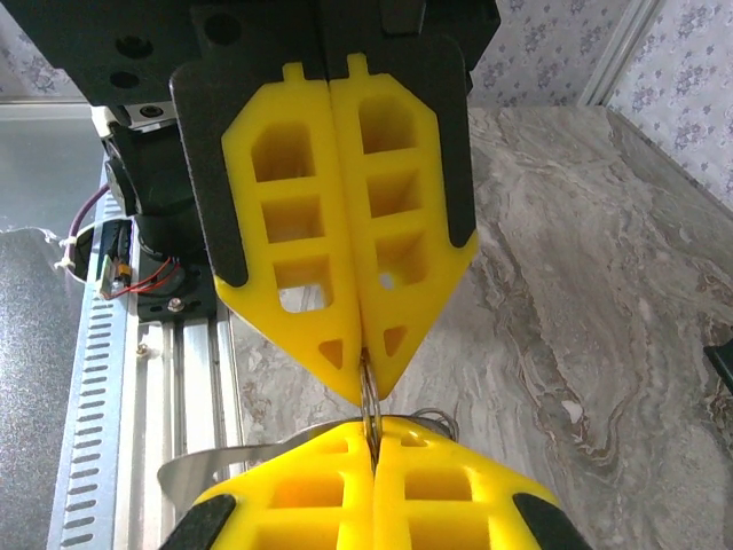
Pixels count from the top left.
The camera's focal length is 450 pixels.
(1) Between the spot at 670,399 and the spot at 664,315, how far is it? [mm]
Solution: 112mm
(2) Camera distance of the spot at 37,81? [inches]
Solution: 23.7in
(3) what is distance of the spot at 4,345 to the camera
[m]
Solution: 0.378m
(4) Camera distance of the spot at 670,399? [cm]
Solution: 43.0cm
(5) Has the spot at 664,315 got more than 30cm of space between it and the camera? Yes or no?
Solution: yes
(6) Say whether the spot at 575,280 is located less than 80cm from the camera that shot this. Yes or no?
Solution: yes
